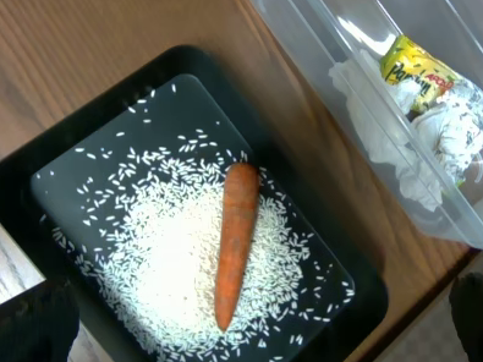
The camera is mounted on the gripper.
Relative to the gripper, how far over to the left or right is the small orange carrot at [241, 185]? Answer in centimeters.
Left: 1.5 cm.
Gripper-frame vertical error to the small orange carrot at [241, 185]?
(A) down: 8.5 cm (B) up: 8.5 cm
A
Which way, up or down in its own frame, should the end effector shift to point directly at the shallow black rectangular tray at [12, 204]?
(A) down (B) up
A
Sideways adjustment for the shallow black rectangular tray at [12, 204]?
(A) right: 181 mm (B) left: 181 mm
B
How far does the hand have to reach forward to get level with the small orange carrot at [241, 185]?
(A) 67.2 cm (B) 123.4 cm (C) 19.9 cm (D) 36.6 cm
C
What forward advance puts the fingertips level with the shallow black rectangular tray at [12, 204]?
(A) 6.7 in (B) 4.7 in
A
